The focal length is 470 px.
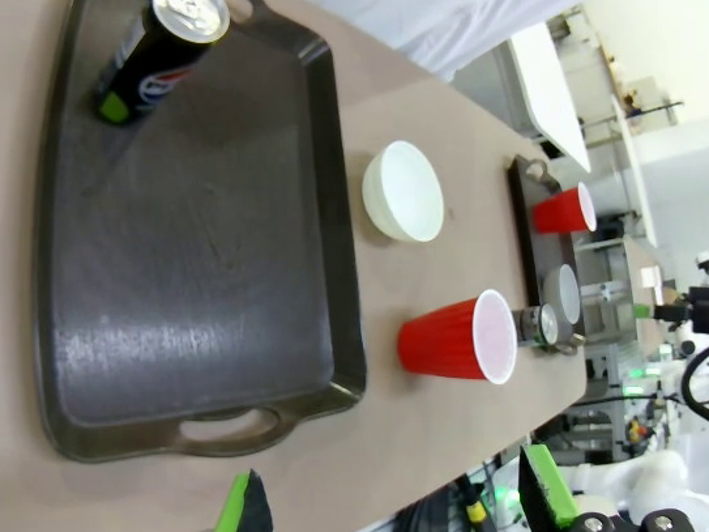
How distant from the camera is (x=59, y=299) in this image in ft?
0.853

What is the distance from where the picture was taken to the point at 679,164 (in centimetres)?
337.1

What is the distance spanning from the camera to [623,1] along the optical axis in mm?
4095

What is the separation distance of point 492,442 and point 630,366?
6.985 ft

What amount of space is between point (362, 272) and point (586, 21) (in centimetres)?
550.4

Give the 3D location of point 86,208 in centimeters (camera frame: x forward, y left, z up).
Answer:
(28.5, 18.1, 4.0)

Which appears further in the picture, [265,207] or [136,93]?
[265,207]

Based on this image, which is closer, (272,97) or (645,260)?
(272,97)

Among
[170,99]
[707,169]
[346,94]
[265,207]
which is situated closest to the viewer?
[170,99]

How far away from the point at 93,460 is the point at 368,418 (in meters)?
0.284

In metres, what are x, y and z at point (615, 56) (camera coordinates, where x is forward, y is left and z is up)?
(4.260, -2.804, 2.309)

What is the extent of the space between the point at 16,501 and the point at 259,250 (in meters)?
0.270

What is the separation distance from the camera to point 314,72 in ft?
1.566

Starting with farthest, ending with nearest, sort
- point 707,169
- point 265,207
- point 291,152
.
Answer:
point 707,169 > point 291,152 > point 265,207

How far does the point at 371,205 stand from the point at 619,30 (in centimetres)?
532.4

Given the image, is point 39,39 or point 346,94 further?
point 346,94

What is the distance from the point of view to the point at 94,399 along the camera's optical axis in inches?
10.41

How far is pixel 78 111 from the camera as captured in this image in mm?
287

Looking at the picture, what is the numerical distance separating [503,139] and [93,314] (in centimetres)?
82.0

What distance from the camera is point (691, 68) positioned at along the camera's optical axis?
367.8cm

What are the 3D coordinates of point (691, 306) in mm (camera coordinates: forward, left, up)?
(696, -602, -66)

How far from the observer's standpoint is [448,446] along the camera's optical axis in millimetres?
553

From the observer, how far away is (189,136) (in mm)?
357
